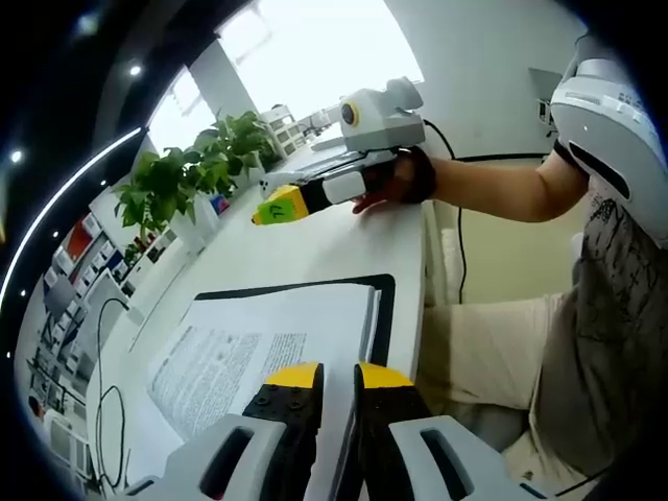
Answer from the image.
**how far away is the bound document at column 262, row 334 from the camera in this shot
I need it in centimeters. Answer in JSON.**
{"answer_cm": 18.9}

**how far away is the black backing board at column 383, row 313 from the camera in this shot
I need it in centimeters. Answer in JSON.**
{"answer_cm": 16.2}

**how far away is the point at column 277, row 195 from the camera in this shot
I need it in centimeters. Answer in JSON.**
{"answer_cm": 17.9}

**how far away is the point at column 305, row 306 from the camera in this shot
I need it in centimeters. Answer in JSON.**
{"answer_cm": 19.3}

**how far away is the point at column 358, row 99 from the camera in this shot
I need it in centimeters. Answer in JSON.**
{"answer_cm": 16.2}

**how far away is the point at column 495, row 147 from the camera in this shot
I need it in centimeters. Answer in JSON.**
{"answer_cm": 160.2}

